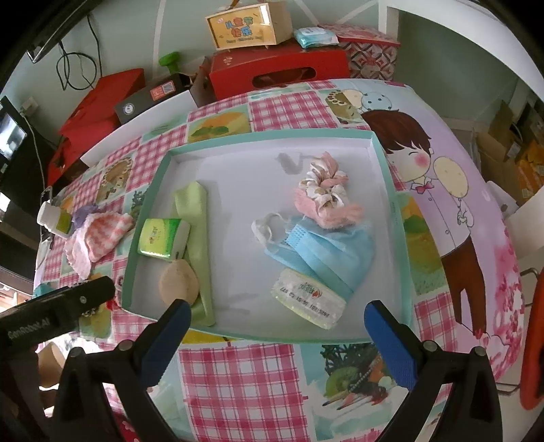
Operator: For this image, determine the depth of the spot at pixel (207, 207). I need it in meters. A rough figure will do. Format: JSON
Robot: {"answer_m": 0.24}
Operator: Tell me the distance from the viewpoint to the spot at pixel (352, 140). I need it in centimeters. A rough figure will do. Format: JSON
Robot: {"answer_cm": 23}
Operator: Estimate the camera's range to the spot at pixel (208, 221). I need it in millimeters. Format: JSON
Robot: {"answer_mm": 233}
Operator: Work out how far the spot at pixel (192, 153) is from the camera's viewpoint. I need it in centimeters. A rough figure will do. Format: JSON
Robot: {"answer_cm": 27}
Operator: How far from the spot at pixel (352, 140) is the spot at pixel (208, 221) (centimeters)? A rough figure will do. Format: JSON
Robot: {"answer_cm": 20}
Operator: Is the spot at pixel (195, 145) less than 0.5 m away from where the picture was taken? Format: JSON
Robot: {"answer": true}
